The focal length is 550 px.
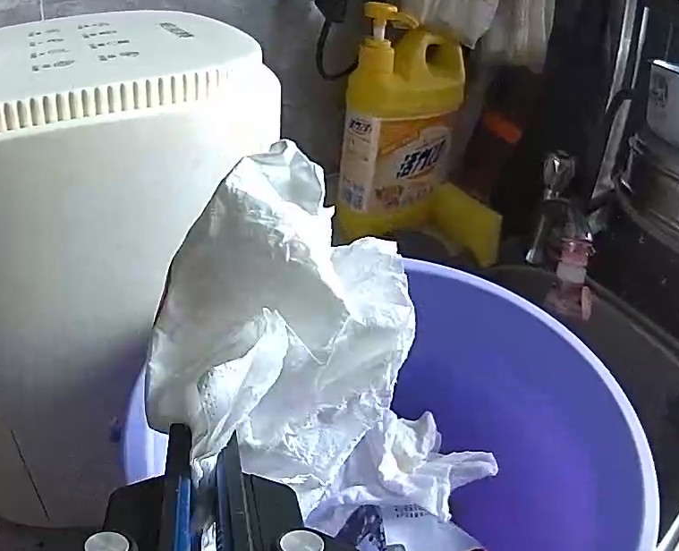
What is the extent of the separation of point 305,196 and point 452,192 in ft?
1.62

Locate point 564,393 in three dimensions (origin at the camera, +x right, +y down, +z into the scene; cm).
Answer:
(10.1, 4.9, 22.5)

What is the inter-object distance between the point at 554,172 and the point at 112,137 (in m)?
0.49

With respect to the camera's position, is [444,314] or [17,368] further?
[444,314]

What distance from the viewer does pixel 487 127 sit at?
663mm

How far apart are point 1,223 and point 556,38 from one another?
0.63 m

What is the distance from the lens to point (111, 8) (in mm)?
348

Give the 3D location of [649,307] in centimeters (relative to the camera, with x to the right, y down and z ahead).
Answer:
(35.3, 3.0, 54.9)

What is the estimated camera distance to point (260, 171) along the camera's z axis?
0.12 meters

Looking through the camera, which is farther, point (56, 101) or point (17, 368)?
point (17, 368)

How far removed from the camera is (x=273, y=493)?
0.313ft

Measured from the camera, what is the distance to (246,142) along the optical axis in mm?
207

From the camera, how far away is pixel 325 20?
450 mm

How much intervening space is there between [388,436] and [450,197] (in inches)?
16.34

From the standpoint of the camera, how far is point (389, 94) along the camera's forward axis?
1.600 ft

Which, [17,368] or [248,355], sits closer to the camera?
[248,355]

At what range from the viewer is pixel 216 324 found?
0.12 meters

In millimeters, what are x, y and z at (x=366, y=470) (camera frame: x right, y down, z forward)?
(14, 80, 219)

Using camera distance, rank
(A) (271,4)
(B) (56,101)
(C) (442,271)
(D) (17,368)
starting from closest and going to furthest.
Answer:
(B) (56,101)
(D) (17,368)
(C) (442,271)
(A) (271,4)

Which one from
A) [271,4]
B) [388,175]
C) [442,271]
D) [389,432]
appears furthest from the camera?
[388,175]

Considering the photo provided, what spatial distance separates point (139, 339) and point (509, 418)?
0.563ft

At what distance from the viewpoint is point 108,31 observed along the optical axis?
0.24 m

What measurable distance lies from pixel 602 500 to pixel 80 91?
0.786 ft
